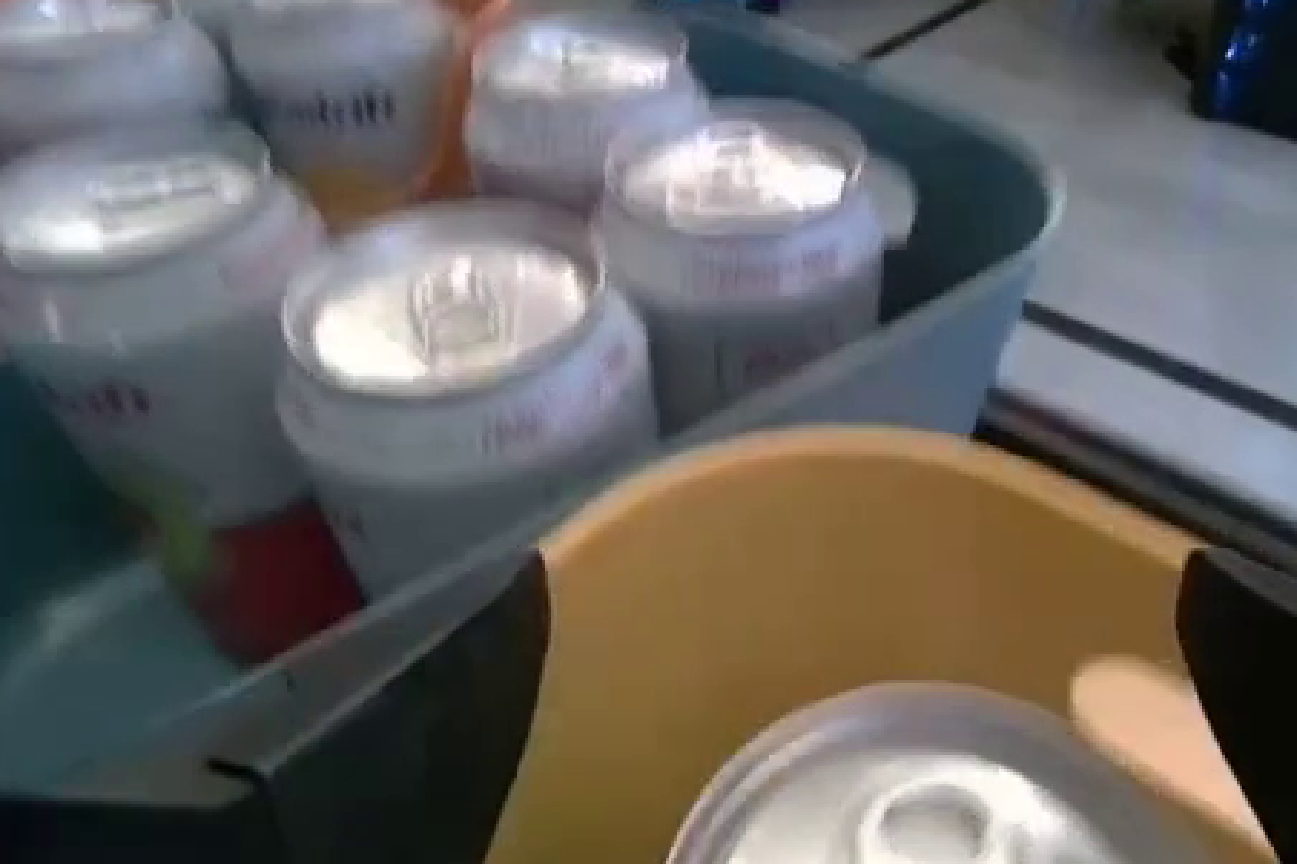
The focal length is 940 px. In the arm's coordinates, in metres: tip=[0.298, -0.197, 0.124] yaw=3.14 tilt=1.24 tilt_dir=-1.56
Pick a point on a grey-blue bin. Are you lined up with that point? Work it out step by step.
Grey-blue bin: at (41, 650)
Spot straight below the gripper: (869, 769)
Gap right in the image ≈ -0.210 m
Gap up in the image ≈ 0.081 m
Image right, in the arm's axes = (cos(yaw), sin(yaw)) = (cos(3.14), sin(3.14)) = (-1.000, 0.002)
Image up, in the arm's axes = (-sin(yaw), cos(yaw)) = (-0.002, -1.000)
Move = gap right · image right + gap up · image up = -0.210 · (-1.000, 0.002) + 0.081 · (-0.002, -1.000) = (0.210, -0.081) m
Target = tip + move = (0.298, -0.197) + (0.210, -0.081) = (0.508, -0.278) m
Length of the move = √(0.210² + (-0.081)²) = 0.225 m
Lined up (within 0.02 m)? 0.225 ≥ 0.02, so no
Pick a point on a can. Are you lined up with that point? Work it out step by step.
Can: at (463, 400)
Spot straight below the gripper: (869, 769)
Gap right in the image ≈ -0.062 m
Gap up in the image ≈ 0.045 m
Image right, in the arm's axes = (cos(yaw), sin(yaw)) = (cos(3.14), sin(3.14)) = (-1.000, 0.002)
Image up, in the arm's axes = (-sin(yaw), cos(yaw)) = (-0.002, -1.000)
Move = gap right · image right + gap up · image up = -0.062 · (-1.000, 0.002) + 0.045 · (-0.002, -1.000) = (0.062, -0.045) m
Target = tip + move = (0.298, -0.197) + (0.062, -0.045) = (0.360, -0.242) m
Length of the move = √(0.062² + (-0.045)²) = 0.077 m
Lined up (within 0.02 m)? 0.077 ≥ 0.02, so no
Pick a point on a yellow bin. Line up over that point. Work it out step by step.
Yellow bin: at (807, 564)
Spot straight below the gripper: (869, 769)
Gap right in the image ≈ -0.008 m
Gap up in the image ≈ 0.034 m
Image right, in the arm's axes = (cos(yaw), sin(yaw)) = (cos(3.14), sin(3.14)) = (-1.000, 0.002)
Image up, in the arm's axes = (-sin(yaw), cos(yaw)) = (-0.002, -1.000)
Move = gap right · image right + gap up · image up = -0.008 · (-1.000, 0.002) + 0.034 · (-0.002, -1.000) = (0.008, -0.034) m
Target = tip + move = (0.298, -0.197) + (0.008, -0.034) = (0.306, -0.231) m
Length of the move = √(0.008² + (-0.034)²) = 0.035 m
Lined up already (within 0.02 m)? 0.035 ≥ 0.02, so no
